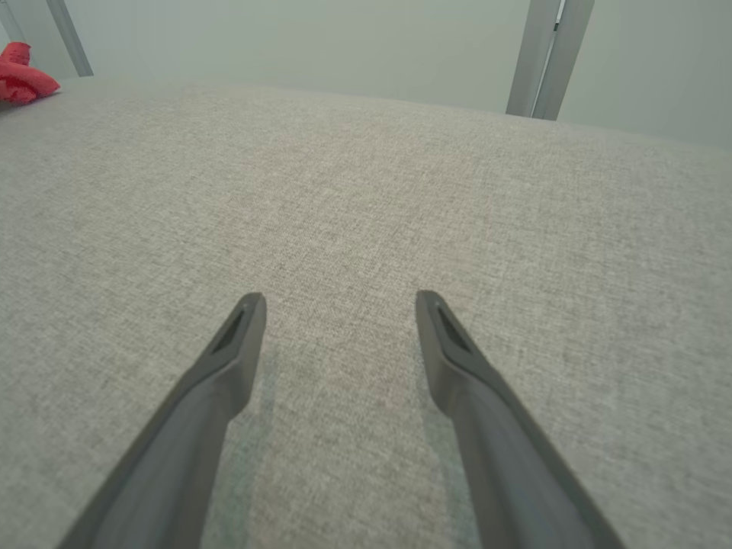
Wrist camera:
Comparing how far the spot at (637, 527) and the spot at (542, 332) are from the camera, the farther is the spot at (542, 332).
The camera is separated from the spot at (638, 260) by 15 cm.
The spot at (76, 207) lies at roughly 17 cm from the camera.
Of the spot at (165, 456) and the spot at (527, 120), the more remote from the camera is the spot at (527, 120).
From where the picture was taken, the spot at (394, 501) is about 9 cm away.
